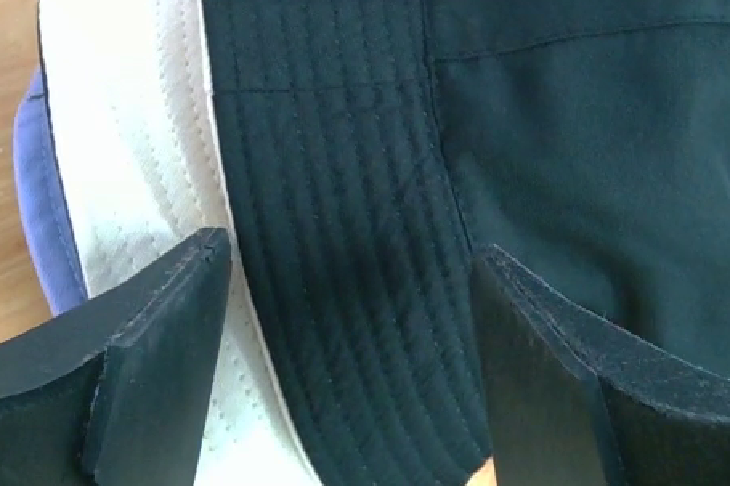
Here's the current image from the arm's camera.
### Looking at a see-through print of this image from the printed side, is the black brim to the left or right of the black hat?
left

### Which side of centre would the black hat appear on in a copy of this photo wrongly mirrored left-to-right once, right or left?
left

